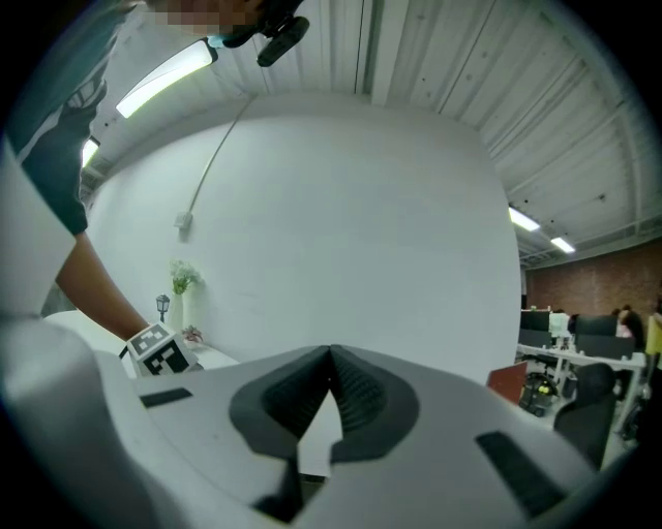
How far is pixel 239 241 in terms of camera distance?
0.633 metres

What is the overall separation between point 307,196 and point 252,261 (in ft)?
1.232

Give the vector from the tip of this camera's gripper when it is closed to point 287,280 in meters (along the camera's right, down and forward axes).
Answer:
(-0.177, -0.006, 0.500)

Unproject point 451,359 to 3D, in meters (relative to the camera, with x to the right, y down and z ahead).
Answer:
(0.535, 0.409, 0.548)

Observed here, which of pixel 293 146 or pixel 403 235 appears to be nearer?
pixel 403 235

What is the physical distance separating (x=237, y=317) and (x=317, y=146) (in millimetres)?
935

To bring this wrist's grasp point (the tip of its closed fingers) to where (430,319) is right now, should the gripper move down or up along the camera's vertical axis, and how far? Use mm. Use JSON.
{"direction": "down", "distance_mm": 163}

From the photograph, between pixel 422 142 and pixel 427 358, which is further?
pixel 422 142

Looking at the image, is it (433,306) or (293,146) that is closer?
(433,306)

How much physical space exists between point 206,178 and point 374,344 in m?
1.244

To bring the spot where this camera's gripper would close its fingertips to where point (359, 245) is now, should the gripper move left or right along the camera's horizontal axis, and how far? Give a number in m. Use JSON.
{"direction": "right", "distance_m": 0.114}

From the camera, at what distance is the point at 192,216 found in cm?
65.8

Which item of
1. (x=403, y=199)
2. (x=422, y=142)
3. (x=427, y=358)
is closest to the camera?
(x=427, y=358)

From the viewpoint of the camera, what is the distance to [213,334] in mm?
568

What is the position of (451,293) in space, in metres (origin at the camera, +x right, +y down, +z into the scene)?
(0.528, 0.113, 0.596)

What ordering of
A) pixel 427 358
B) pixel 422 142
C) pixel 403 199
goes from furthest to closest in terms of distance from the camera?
pixel 422 142
pixel 403 199
pixel 427 358

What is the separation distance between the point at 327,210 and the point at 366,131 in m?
0.605

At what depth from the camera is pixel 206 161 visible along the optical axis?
2.355 feet

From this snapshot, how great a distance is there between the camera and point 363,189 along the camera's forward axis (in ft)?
2.202

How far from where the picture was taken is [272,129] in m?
0.745

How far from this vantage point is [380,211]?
65.4 centimetres

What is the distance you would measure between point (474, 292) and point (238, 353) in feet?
3.633

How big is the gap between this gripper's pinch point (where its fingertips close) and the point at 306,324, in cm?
50.9

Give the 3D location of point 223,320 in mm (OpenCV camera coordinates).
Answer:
(-475, 227, 579)

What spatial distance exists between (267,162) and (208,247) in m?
0.529

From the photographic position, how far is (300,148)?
71.3 cm

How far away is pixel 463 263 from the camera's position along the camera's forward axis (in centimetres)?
61.8
